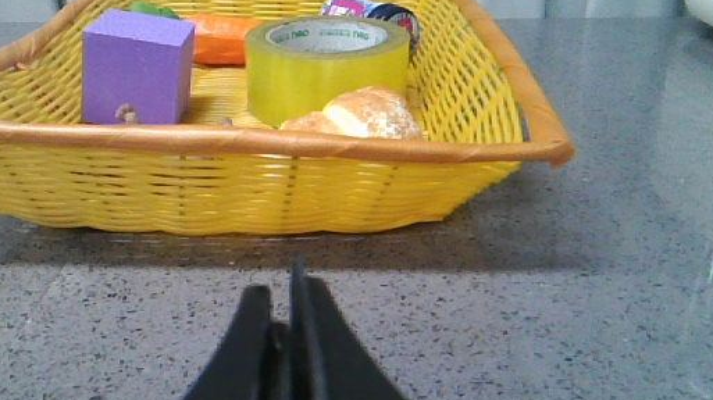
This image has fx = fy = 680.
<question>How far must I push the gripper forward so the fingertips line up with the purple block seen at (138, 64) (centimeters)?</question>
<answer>About 30.6 centimeters.</answer>
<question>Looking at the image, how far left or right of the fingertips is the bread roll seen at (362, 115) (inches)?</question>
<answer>1.4 inches right.</answer>
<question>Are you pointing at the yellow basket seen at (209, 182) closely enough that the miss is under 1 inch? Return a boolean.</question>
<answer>False</answer>
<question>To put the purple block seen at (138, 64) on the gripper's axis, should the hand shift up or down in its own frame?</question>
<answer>Down.</answer>
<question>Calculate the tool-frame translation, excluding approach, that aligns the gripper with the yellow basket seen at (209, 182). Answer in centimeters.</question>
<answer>3.1 centimeters left, then 4.1 centimeters down.</answer>
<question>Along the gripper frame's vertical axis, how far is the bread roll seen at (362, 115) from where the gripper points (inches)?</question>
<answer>1.0 inches down.</answer>
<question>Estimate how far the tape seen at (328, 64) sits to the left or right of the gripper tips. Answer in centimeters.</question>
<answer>2.8 centimeters right.</answer>
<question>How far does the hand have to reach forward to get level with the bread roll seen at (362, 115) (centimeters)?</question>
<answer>About 20.4 centimeters.</answer>
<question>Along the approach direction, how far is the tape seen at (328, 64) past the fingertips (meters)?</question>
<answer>About 0.304 meters.</answer>
